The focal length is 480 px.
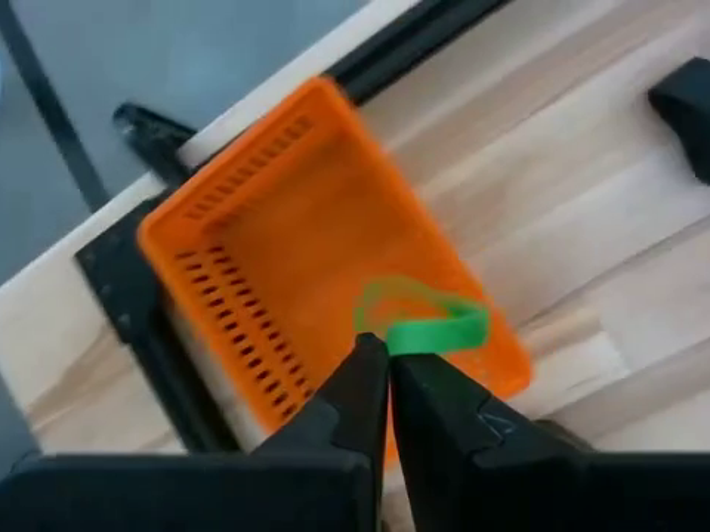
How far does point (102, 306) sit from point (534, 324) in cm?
23.1

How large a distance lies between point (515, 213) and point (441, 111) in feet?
0.206

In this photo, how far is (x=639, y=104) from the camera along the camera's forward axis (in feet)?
0.732

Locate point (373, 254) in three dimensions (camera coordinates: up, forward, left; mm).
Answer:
(6, 252, -10)

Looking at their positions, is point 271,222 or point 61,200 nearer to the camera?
point 271,222

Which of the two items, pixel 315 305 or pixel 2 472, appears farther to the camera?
pixel 2 472

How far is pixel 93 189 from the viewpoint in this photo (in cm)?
123.9

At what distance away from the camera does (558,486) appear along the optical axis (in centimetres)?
3.8

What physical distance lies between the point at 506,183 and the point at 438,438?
19.2cm

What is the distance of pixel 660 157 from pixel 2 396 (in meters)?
1.683

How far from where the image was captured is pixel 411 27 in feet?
0.743

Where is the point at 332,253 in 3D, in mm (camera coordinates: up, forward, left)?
(7, 256, 12)

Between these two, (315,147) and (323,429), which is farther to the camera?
(315,147)

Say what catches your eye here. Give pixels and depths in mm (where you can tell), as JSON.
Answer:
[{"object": "orange basket", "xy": [266, 235], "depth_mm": 262}, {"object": "green rubber band", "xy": [422, 325]}]

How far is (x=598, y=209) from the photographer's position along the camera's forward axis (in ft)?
0.753

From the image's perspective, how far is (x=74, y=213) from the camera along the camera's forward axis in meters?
1.256

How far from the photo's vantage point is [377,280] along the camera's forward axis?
25.3 cm

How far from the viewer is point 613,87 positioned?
8.86 inches
